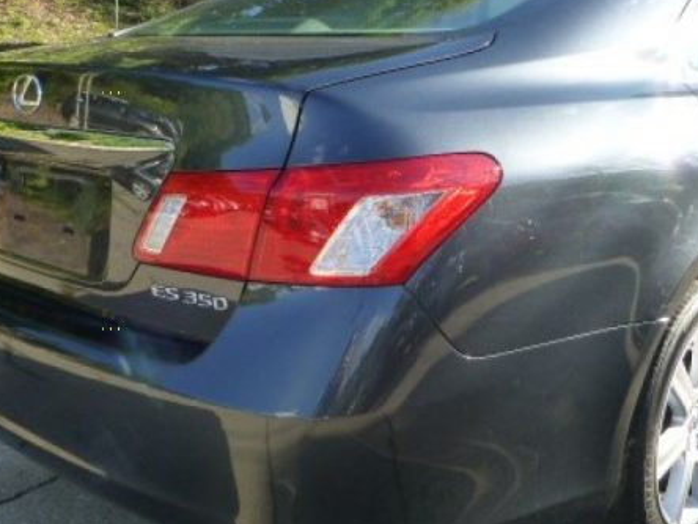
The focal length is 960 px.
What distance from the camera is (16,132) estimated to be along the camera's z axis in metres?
2.08

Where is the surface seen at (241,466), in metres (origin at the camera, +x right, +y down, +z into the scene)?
(-0.18, 0.35, 1.65)

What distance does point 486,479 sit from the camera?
5.82ft

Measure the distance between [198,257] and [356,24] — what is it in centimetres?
87

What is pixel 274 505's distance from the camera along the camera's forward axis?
1654mm

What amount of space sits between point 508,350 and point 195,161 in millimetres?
661

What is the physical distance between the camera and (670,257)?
202 cm

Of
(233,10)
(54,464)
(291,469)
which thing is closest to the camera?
(291,469)

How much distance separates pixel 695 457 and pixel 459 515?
0.88 m

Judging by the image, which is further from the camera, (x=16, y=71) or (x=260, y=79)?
(x=16, y=71)

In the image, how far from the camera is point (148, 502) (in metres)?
1.81

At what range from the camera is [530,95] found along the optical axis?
6.15 ft

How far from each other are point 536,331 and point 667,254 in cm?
43

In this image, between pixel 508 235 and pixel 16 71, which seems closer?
pixel 508 235

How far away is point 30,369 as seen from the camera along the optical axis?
1.99 meters

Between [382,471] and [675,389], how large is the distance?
0.91 m

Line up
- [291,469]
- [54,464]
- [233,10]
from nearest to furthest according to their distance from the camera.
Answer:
[291,469] < [54,464] < [233,10]

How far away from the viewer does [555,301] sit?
71.3 inches

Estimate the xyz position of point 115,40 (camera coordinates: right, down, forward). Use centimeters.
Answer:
(-60, -57, 251)

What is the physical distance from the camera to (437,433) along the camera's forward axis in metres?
1.68

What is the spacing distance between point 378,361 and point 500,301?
0.90ft

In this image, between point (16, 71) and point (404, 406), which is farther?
point (16, 71)

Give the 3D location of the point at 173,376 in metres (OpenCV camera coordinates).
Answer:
(-0.31, 0.20, 1.71)
